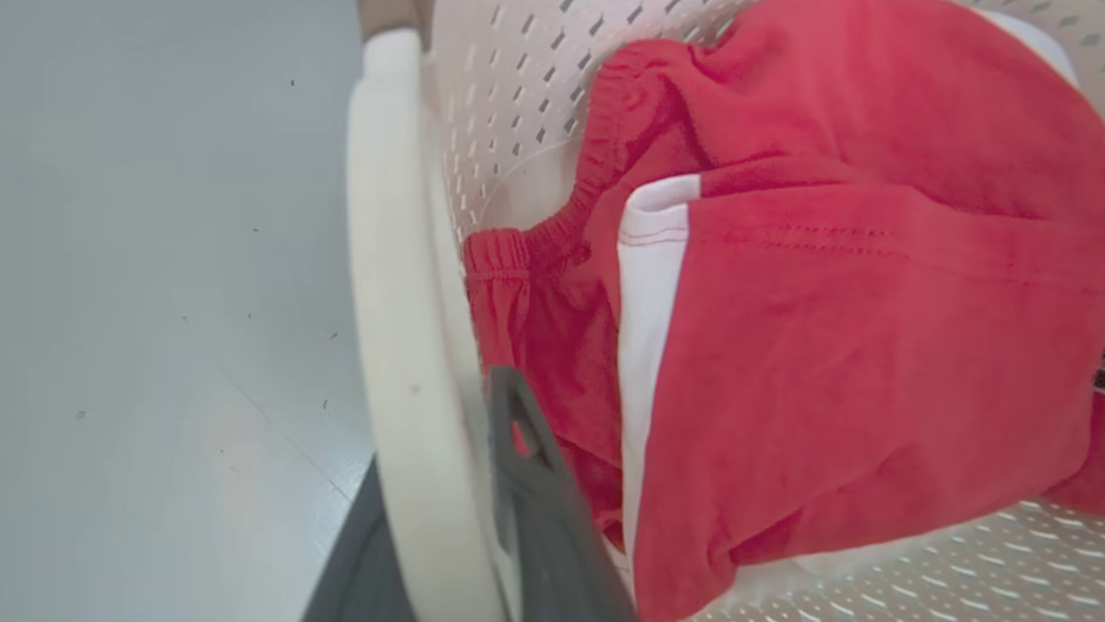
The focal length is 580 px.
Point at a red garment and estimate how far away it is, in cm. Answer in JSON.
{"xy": [900, 279], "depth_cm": 13.8}
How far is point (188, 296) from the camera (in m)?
0.211
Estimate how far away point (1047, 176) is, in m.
0.159
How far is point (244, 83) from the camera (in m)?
0.215
